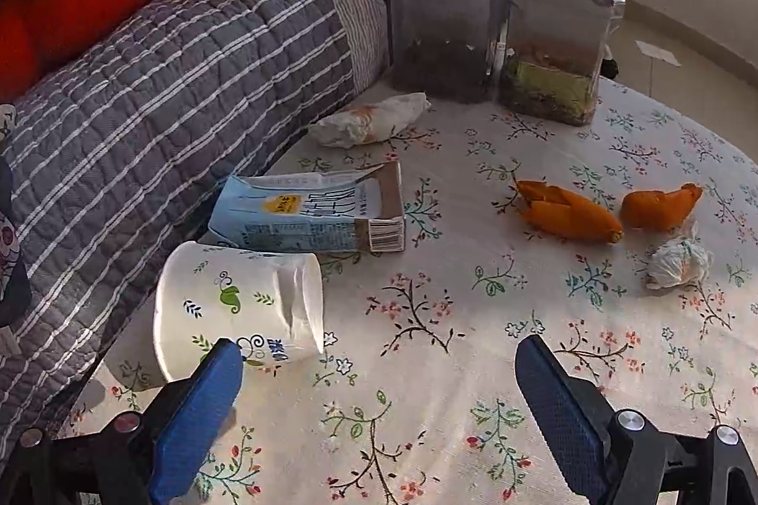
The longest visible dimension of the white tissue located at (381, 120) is 9.8 cm.
